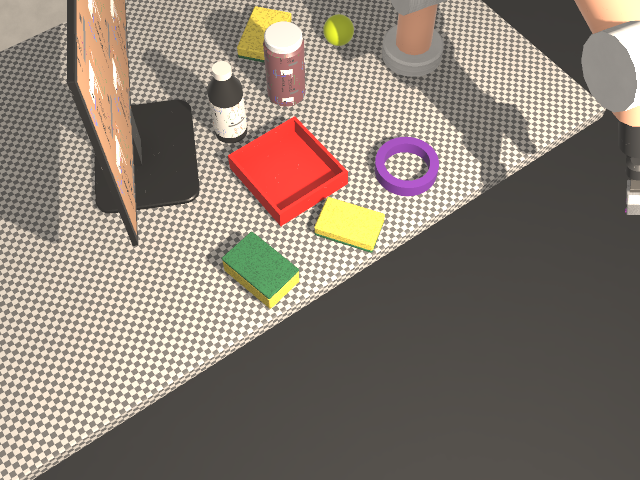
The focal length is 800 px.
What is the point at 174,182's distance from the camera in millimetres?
1320

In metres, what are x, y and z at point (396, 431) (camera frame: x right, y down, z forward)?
(0.193, 0.483, 2.013)

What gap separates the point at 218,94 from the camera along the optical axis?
1.27 m

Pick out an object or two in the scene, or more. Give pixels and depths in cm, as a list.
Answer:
- sponge [261, 269]: 120.2 cm
- jar [284, 63]: 131.6 cm

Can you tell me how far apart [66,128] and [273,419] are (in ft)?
3.17

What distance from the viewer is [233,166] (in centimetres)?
132.4

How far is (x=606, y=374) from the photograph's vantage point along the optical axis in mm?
2089

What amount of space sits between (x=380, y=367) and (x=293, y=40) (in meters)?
1.06

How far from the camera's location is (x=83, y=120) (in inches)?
34.23

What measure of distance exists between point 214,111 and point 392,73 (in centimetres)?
35.0

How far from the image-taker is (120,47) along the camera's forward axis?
1198 millimetres

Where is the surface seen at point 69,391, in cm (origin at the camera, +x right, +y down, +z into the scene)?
(-35.9, 21.7, 114.5)

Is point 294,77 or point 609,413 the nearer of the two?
point 294,77

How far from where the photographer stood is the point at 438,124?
1.39 m

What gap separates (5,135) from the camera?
4.542ft

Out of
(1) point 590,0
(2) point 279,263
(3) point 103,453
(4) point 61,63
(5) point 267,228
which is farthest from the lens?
(3) point 103,453

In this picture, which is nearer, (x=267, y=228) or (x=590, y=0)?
(x=590, y=0)

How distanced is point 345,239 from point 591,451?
1.10 meters
